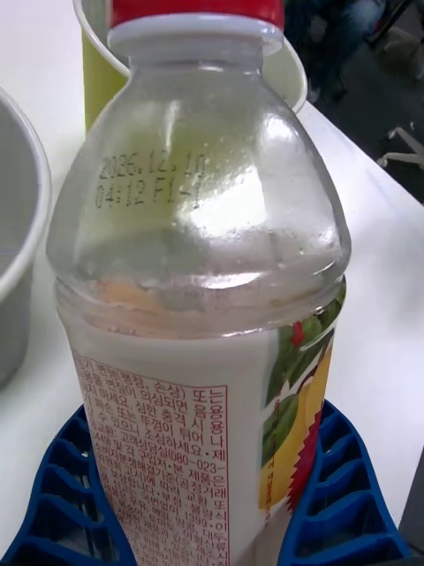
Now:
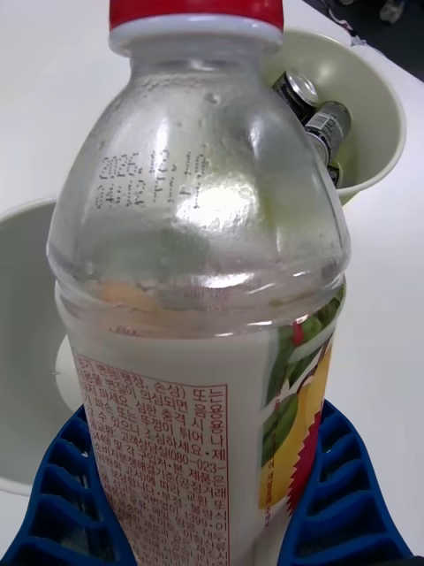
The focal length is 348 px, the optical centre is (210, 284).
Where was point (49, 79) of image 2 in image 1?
out of view
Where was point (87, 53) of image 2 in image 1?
out of view
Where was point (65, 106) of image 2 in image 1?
out of view
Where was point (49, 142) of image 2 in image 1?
out of view
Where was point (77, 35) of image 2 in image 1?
out of view
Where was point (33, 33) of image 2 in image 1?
out of view
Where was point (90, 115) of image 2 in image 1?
out of view
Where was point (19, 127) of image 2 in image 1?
out of view
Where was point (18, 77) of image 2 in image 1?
out of view
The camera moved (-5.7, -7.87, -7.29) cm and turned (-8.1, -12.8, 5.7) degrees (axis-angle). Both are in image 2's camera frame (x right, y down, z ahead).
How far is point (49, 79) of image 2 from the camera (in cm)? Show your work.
In image 1: out of view, so can't triangulate
Depth ≈ 58.1 cm
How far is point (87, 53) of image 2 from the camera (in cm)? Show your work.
In image 1: out of view, so can't triangulate
Depth ≈ 61.2 cm
